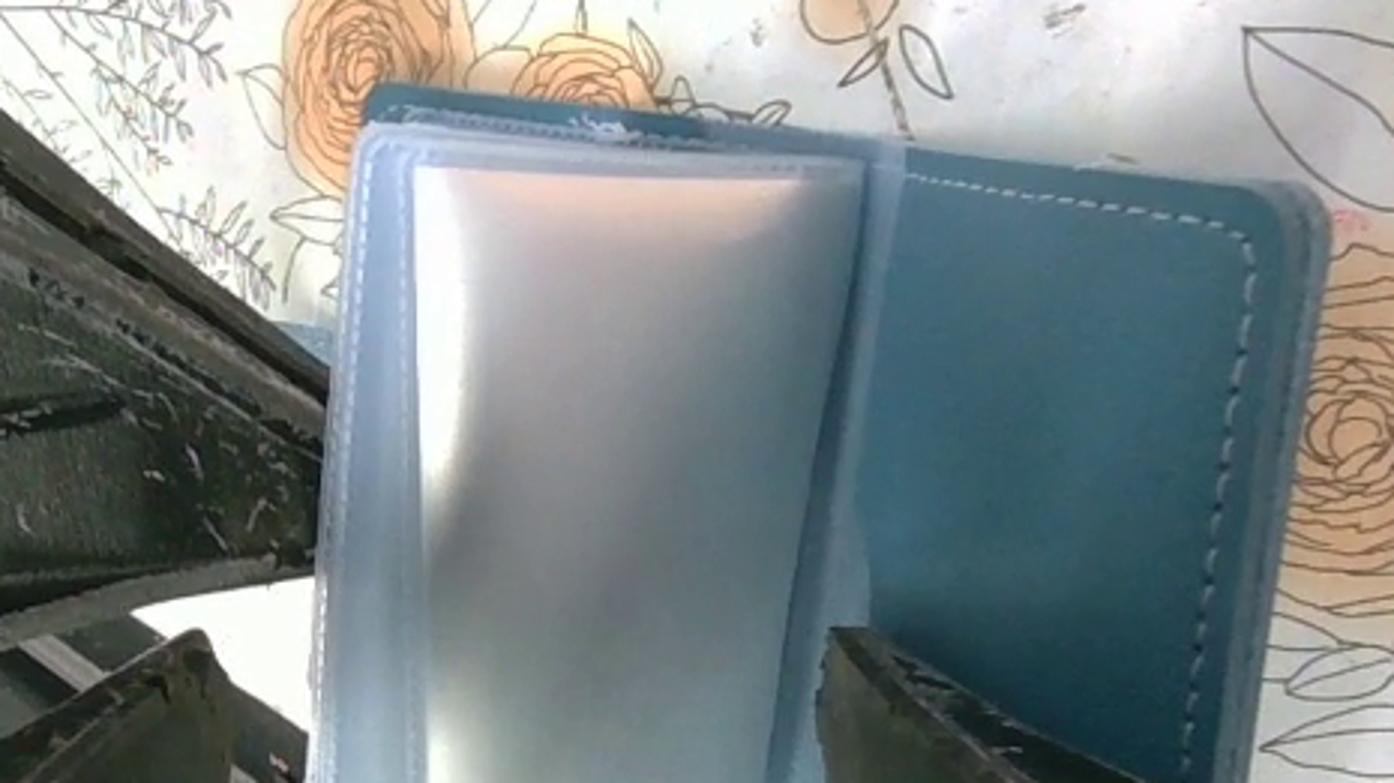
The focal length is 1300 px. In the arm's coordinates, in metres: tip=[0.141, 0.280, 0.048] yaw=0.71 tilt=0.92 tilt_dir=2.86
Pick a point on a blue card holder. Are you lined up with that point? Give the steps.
Blue card holder: at (849, 382)
Going straight down, the gripper lands at: (524, 660)
Gap right in the image ≈ 0.032 m
Gap up in the image ≈ 0.032 m
Image right, in the arm's axes = (cos(yaw), sin(yaw)) = (cos(0.71), sin(0.71)) = (0.758, 0.652)
Image up, in the arm's axes = (-sin(yaw), cos(yaw)) = (-0.652, 0.758)
Move = gap right × image right + gap up × image up = 0.032 × (0.758, 0.652) + 0.032 × (-0.652, 0.758) = (0.003, 0.045) m
New position = tip + move = (0.141, 0.280) + (0.003, 0.045) = (0.144, 0.325) m
Length of the move = √(0.003² + 0.045²) = 0.045 m
Lined up (within 0.02 m)? 0.045 ≥ 0.02, so no
